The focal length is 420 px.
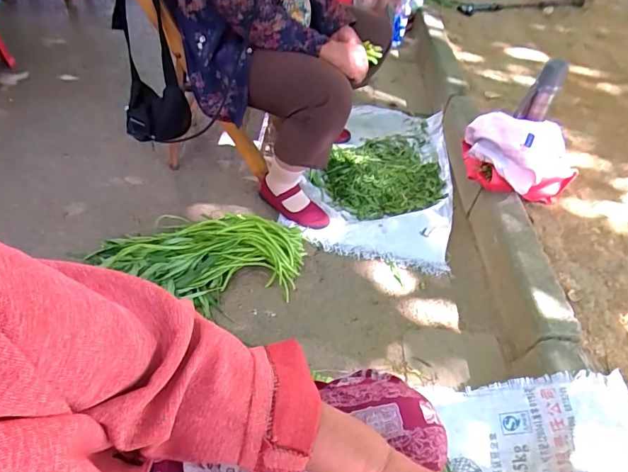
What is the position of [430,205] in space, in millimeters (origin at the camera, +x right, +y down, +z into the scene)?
(333, -88, 1208)

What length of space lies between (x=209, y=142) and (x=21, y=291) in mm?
1041

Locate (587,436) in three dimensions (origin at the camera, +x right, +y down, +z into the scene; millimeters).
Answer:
(465, 339, 709)

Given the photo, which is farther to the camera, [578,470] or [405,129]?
[405,129]

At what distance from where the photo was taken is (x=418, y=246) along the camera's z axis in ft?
3.59

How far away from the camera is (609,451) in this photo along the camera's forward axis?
0.69 m

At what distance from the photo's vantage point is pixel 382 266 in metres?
1.05

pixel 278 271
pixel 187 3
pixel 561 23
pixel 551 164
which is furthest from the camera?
pixel 561 23

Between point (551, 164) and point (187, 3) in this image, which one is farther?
point (551, 164)

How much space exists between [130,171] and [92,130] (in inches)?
8.56

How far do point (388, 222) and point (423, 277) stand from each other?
18.1 cm

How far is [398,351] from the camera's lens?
0.92 metres

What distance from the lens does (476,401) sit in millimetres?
841

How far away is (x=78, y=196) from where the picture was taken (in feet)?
3.52

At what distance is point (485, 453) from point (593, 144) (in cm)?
108.5

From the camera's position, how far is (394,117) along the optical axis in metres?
1.43

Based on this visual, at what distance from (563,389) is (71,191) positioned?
1.19 metres

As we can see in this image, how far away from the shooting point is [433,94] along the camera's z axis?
1.48 meters

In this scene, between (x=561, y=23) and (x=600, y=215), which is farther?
(x=561, y=23)

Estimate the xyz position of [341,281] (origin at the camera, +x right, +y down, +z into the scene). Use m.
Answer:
(0.067, 0.108, 1.016)

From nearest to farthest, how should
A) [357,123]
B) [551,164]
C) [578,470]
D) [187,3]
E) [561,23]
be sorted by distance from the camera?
[578,470]
[187,3]
[551,164]
[357,123]
[561,23]

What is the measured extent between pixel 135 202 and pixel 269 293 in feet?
1.42

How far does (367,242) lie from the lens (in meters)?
1.09
